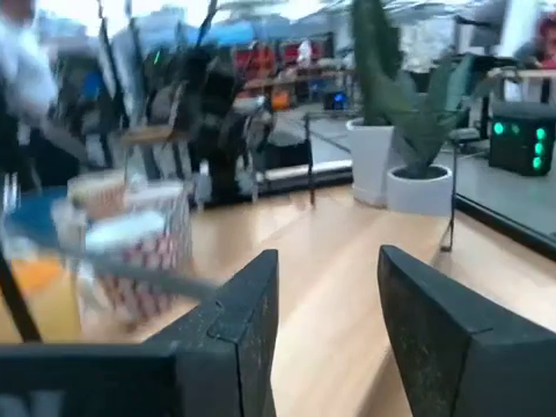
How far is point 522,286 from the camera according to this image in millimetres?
386

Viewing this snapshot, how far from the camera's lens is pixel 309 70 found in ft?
12.502

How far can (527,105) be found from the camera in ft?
9.626

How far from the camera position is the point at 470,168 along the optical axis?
10.508 feet

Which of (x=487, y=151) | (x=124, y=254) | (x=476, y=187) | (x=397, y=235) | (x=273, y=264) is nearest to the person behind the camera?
(x=273, y=264)

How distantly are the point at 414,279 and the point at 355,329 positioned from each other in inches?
8.77

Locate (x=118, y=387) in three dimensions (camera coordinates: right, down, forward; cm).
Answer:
(-1.5, 1.7, 3.6)

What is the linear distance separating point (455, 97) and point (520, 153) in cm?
289.8

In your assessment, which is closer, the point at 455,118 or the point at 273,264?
the point at 273,264

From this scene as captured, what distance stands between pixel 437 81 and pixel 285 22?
142.17 inches

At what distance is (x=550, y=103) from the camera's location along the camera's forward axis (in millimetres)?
2811

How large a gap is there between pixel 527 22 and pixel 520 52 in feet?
0.751

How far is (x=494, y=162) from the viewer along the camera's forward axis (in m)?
3.123

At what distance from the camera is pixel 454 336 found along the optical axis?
6.3 centimetres

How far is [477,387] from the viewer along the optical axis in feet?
0.187

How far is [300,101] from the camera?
3.899 metres

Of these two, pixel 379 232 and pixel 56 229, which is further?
pixel 56 229

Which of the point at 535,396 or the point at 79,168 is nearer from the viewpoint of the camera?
the point at 535,396

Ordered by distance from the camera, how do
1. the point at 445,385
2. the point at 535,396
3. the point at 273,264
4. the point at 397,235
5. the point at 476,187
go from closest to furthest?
the point at 535,396, the point at 445,385, the point at 273,264, the point at 397,235, the point at 476,187

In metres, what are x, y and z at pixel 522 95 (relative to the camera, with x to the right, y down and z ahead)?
(2.129, -0.981, 3.192)

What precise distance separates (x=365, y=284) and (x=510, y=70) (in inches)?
132.54

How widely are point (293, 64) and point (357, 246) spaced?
12.081 ft

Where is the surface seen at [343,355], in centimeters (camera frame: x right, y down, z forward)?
(4.6, 10.3, 26.3)
